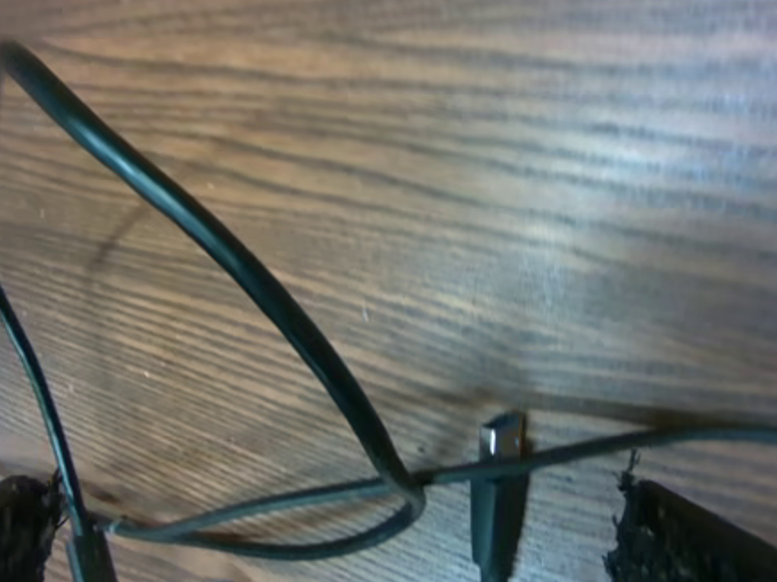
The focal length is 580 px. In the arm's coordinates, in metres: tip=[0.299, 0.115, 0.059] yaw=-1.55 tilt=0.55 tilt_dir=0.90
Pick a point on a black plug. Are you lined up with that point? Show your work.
Black plug: pixel (499, 493)
Where the gripper would land: (454, 407)
Gap right in the picture ≈ 0.015 m
Gap up in the picture ≈ -0.017 m
Picture right, in the arm's axes = (cos(yaw), sin(yaw)) = (cos(-1.55), sin(-1.55)) = (0.021, -1.000)
Picture up, in the arm's axes = (-sin(yaw), cos(yaw)) = (1.000, 0.021)
Move = gap right * picture right + gap up * picture up = 0.015 * (0.021, -1.000) + (-0.017) * (1.000, 0.021) = (-0.017, -0.015) m
New position = tip + move = (0.299, 0.115) + (-0.017, -0.015) = (0.282, 0.100) m
Distance to move = sqrt((-0.017)^2 + (-0.015)^2) = 0.023 m
Lined up (within 0.02 m)? 0.023 >= 0.02, so no
